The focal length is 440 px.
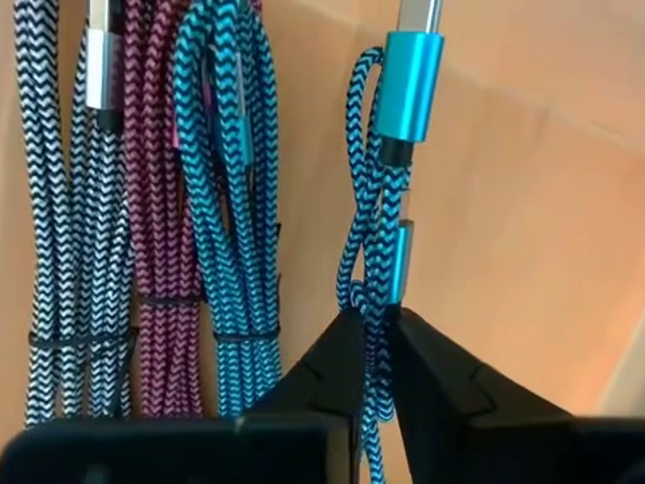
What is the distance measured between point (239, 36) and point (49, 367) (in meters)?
0.099

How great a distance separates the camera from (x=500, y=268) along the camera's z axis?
0.523ft

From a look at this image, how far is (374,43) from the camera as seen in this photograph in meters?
0.127

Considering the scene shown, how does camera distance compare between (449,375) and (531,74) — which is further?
(531,74)

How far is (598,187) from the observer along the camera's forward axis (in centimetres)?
15.8

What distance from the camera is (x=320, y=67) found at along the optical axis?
12.5cm

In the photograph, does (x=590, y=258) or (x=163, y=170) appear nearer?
(x=163, y=170)

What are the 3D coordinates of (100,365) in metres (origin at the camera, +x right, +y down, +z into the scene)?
(-0.062, 0.034, 0.122)

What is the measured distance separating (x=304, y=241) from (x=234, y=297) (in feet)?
0.106

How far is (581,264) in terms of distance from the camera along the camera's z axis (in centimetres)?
16.7

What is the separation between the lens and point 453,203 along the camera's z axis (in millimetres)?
148

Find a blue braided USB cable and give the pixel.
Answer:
[372, 256]

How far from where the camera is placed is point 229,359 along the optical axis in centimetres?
12.3

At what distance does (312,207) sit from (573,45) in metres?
0.101

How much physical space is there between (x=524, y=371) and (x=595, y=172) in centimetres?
8.3

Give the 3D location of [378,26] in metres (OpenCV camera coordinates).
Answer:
(0.016, -0.063, 0.126)

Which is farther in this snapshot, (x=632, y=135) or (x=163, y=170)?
(x=632, y=135)

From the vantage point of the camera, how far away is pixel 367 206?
0.102 meters
